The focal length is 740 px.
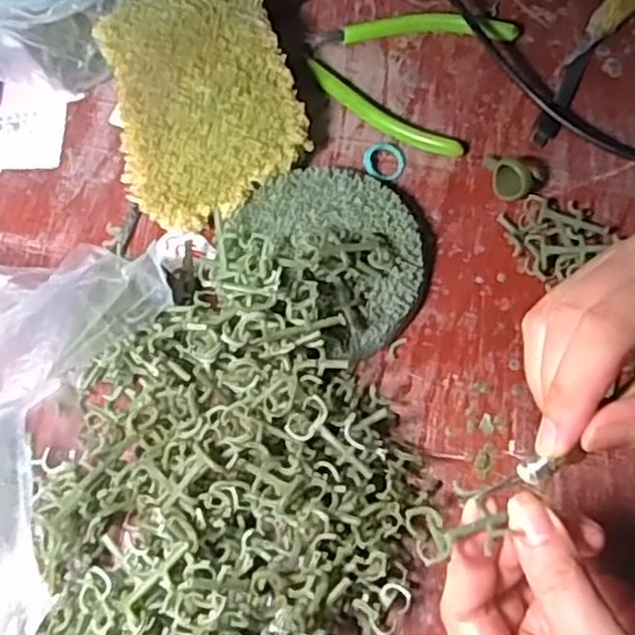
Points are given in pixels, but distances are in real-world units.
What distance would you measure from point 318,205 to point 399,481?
143 mm

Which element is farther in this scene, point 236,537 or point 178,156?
point 178,156

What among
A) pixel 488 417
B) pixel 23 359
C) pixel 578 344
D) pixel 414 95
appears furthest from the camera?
pixel 414 95

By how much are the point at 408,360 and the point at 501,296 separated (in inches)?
2.32

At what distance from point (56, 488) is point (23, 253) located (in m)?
0.15

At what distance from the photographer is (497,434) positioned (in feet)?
1.15

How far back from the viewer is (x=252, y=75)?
1.260ft

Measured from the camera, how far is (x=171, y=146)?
0.38 metres

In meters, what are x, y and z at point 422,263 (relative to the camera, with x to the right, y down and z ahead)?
(0.053, -0.027, 0.370)

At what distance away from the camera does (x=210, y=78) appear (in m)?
0.39

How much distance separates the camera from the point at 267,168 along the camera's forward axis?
38.3 cm

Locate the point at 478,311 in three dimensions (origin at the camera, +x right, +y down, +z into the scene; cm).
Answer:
(8.2, -0.3, 37.3)

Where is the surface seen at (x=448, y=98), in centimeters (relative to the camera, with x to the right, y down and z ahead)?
(7.6, -12.7, 42.1)

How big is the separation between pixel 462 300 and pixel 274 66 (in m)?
0.16

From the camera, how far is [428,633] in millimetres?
325

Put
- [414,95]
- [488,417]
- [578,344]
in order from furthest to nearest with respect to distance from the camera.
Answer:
1. [414,95]
2. [488,417]
3. [578,344]

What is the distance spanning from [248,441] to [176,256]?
0.412ft

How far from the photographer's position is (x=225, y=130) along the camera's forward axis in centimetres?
38.2

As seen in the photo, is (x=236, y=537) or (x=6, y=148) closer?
(x=236, y=537)

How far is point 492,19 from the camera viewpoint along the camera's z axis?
0.43 m

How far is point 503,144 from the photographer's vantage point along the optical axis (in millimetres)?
406

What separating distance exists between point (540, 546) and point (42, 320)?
212 mm

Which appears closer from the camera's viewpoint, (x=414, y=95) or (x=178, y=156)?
(x=178, y=156)
